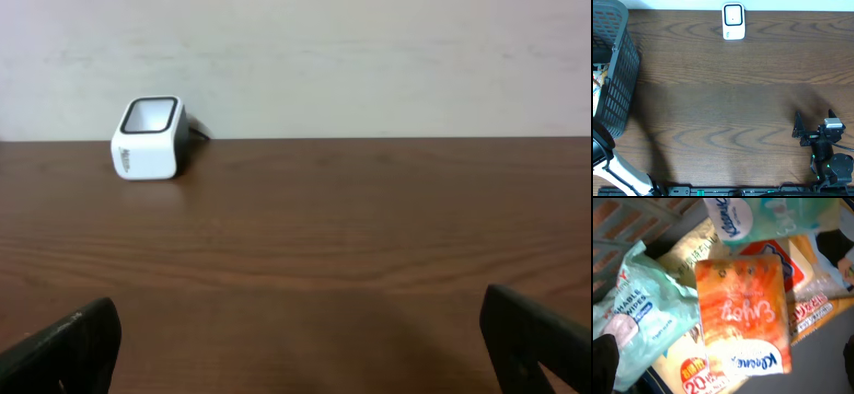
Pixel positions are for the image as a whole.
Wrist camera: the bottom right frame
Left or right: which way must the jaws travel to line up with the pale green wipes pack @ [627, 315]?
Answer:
It's left for the pale green wipes pack @ [627, 315].
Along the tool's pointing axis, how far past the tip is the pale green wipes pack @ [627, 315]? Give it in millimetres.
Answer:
Estimated 63 millimetres.
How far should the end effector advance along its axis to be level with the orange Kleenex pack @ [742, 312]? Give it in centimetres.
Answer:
4.5 centimetres along the approach axis.
